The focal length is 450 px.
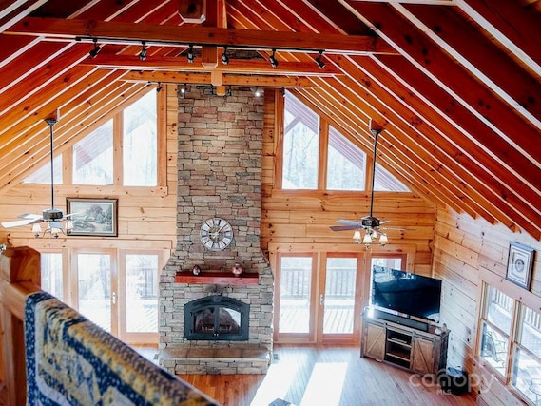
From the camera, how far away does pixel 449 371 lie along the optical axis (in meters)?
7.22

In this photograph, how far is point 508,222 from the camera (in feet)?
19.6

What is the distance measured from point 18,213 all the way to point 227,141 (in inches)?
158

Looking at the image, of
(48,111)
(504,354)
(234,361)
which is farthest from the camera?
(234,361)

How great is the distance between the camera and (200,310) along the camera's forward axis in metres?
7.86

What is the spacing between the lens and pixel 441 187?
6.86 metres

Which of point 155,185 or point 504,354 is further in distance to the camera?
point 155,185

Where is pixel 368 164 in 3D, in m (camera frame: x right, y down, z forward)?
(1.83, -0.71, 8.30)

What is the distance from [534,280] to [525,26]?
4.37 m

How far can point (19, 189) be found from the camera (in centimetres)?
796

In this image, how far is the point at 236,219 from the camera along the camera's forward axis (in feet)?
25.6

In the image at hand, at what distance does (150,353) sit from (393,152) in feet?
18.1

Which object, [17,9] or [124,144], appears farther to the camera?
[124,144]

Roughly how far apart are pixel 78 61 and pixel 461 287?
663 centimetres

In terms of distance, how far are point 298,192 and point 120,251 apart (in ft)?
11.4

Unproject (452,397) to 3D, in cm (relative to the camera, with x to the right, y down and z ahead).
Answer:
(285, 306, 699)

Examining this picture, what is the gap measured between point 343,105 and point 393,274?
3.27 m

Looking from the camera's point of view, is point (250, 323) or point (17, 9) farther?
point (250, 323)

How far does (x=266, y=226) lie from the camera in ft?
27.2

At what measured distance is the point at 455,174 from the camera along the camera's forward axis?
5.52 metres

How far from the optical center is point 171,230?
324 inches

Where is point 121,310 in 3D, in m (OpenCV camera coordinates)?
(-2.83, 2.04, 8.47)

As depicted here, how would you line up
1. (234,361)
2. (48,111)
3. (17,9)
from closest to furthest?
(17,9), (48,111), (234,361)
